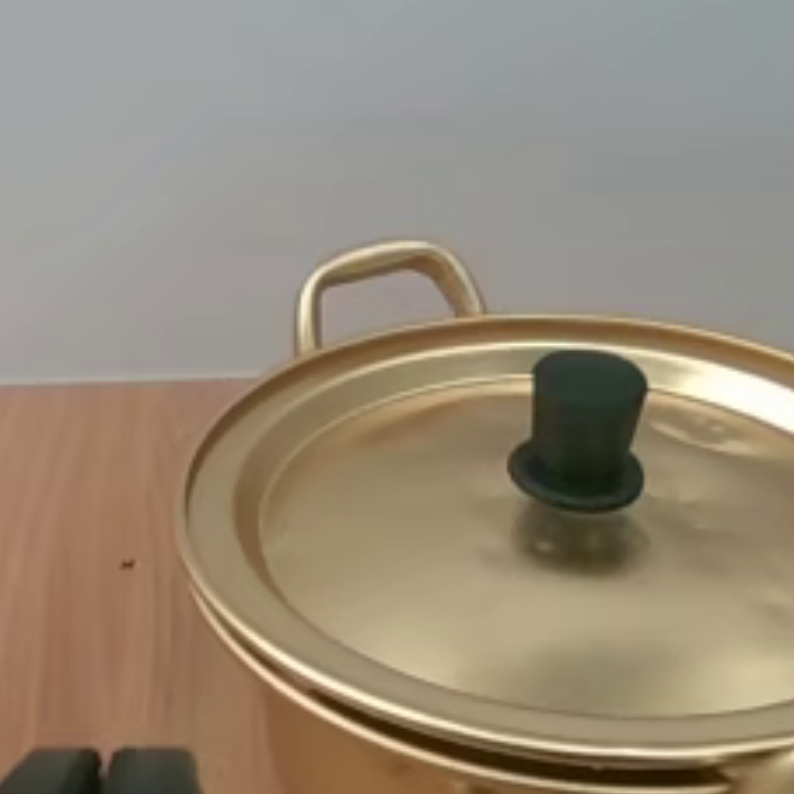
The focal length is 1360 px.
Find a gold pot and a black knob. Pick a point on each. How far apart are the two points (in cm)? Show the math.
Gold pot: at (599, 610), depth ~ 24.9 cm
Black knob: at (575, 463), depth ~ 27.3 cm
Difference in the image plane ~ 2.7 cm
Depth difference = 27.3 - 24.9 = 2.4 cm
Straight-line distance = sqrt(difference in the image plane**2 + depth difference**2) = sqrt(2.7**2 + 2.4**2) = 3.6 cm
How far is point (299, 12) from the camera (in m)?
0.43
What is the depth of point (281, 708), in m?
0.27
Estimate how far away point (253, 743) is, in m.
0.33
